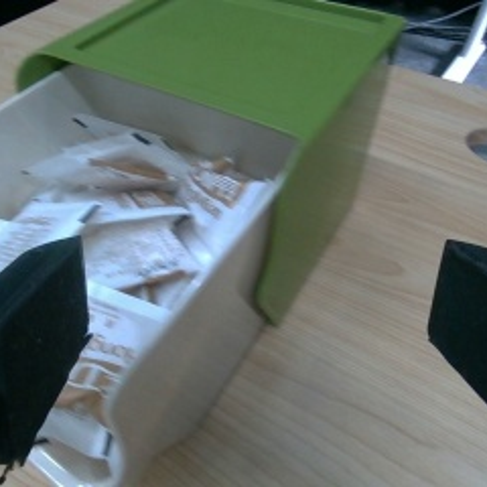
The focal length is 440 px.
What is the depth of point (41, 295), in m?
0.074
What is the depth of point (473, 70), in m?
1.557
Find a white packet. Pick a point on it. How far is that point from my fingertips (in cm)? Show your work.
Where the fingertips would meet: at (249, 268), depth ~ 11.2 cm
White packet: at (134, 252), depth ~ 18.2 cm
Forward = object depth - fingertip depth = 18.2 - 11.2 = 7.0 cm
Right of the fingertips ~ -4.1 cm
Down from the fingertips ~ -0.3 cm
Distance = sqrt(forward**2 + right**2 + down**2) = sqrt(7.0**2 + (-4.1)**2 + (-0.3)**2) = 8.1 cm
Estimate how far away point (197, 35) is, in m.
0.222
